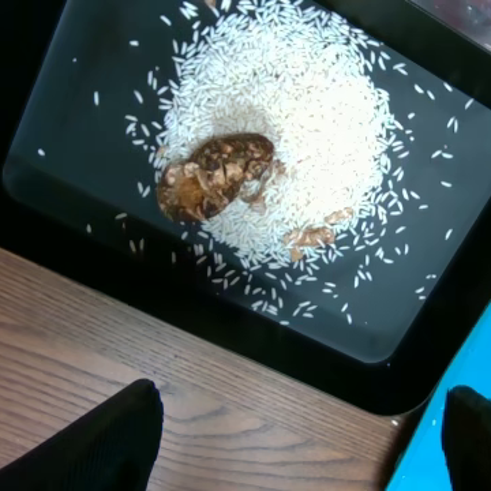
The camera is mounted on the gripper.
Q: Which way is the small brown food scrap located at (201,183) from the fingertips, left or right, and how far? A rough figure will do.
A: left: 2 inches
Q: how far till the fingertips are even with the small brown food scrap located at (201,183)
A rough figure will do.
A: approx. 6 inches
